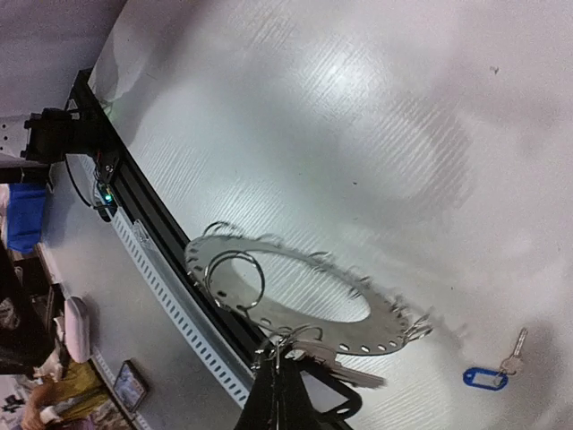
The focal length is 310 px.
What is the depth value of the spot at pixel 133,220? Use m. 0.453 metres
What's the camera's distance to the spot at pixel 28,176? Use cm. 60.0 centimetres
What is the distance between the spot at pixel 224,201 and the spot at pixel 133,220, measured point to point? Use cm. 19.1 centimetres
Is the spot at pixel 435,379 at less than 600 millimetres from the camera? Yes
